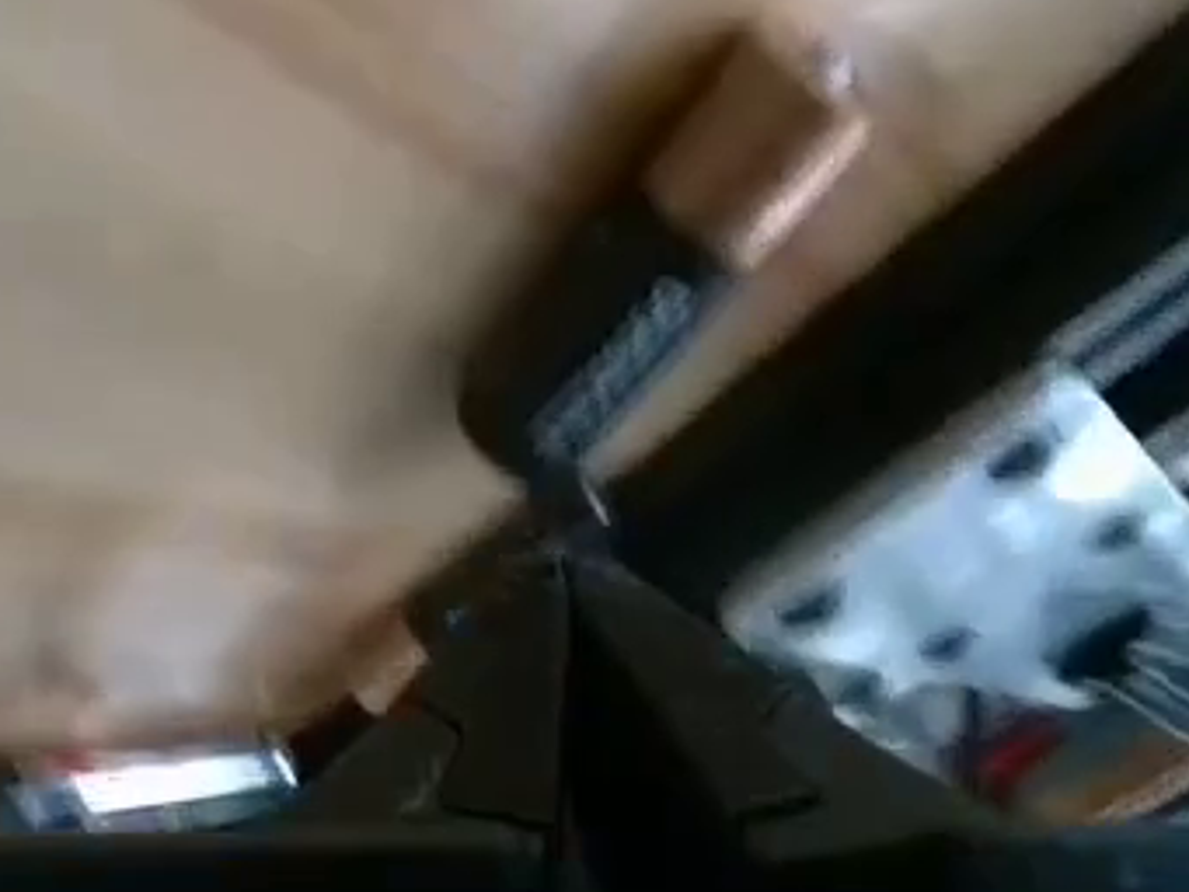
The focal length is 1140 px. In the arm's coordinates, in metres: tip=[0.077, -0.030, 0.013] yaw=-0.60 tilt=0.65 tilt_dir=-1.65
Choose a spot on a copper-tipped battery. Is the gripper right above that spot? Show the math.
Copper-tipped battery: at (671, 259)
Spot straight below the gripper: (454, 346)
Offset right in the image ~ 0.021 m
Offset up in the image ~ 0.014 m
Image right, in the arm's axes = (cos(yaw), sin(yaw)) = (cos(-0.60), sin(-0.60)) = (0.825, -0.565)
Image up, in the arm's axes = (-sin(yaw), cos(yaw)) = (0.565, 0.825)
Move = offset right * image right + offset up * image up = 0.021 * (0.825, -0.565) + 0.014 * (0.565, 0.825) = (0.025, 0.000) m
Target = tip + move = (0.077, -0.030) + (0.025, 0.000) = (0.102, -0.030) m
Distance to move = sqrt(0.025**2 + 0.000**2) = 0.025 m
Lined up (within 0.02 m)? 0.025 >= 0.02, so no
